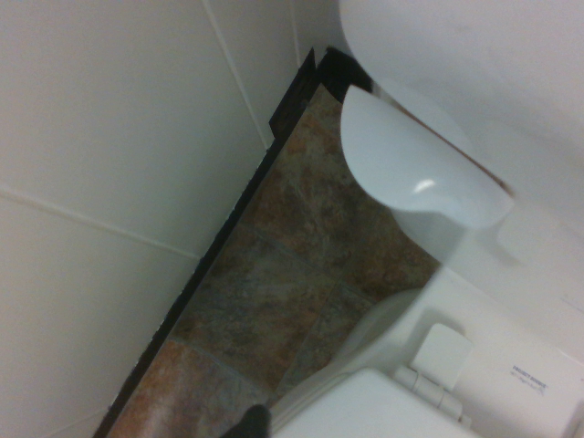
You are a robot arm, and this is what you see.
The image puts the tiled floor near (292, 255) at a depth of 32.4 inches.
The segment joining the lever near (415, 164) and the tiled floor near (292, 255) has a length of 25.0 inches.
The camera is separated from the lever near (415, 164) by 7.7 inches.
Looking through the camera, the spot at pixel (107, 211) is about 16.8 inches away.
